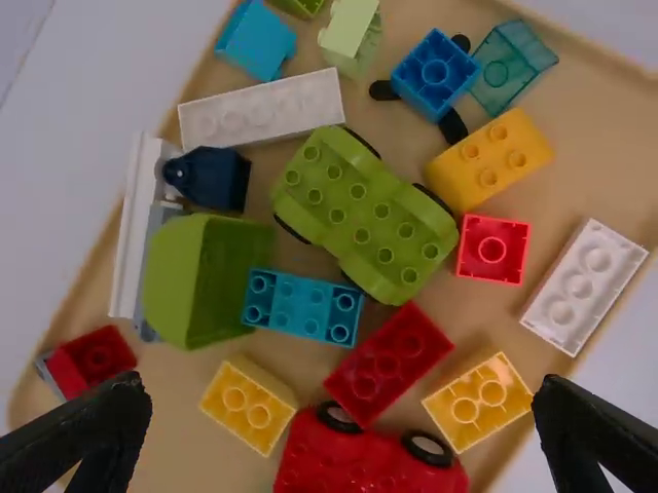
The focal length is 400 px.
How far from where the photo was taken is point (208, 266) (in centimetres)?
18.3

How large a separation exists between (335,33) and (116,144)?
16.1 cm

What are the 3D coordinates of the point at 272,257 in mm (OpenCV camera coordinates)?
(-39, 4, 240)

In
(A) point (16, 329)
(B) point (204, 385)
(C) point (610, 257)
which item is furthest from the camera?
(A) point (16, 329)

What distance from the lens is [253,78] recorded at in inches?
9.46

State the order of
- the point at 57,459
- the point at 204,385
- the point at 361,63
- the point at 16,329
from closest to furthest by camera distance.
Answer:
the point at 57,459 < the point at 361,63 < the point at 204,385 < the point at 16,329

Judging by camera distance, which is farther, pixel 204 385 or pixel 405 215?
pixel 204 385

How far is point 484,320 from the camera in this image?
0.22 metres

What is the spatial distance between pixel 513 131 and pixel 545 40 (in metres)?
0.06

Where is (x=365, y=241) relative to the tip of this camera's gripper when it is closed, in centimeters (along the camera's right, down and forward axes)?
(1.4, -3.9, 11.2)

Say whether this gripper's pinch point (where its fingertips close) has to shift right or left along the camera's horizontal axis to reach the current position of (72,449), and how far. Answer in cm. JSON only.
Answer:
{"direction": "left", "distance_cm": 4.7}

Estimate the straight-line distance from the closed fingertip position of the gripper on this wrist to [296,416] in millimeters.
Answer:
135

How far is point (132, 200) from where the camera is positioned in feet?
0.69

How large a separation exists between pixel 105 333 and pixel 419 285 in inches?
7.70

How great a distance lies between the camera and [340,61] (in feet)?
0.70

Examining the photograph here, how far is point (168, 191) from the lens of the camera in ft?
0.70

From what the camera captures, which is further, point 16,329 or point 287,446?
point 16,329

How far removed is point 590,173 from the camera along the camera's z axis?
0.693 feet

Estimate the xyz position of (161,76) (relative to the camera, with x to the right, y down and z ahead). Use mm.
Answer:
(-113, -112, 256)

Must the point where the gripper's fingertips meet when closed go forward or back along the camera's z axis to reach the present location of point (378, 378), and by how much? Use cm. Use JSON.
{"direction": "forward", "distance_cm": 11.2}

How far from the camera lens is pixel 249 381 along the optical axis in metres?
0.22

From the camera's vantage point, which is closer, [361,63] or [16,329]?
[361,63]

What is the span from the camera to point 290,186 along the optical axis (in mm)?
214

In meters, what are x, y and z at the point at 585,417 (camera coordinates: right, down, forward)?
(0.047, 0.032, 0.076)

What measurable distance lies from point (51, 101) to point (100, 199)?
0.08m

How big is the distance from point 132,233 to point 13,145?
0.492 ft

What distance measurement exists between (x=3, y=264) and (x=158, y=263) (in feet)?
0.58
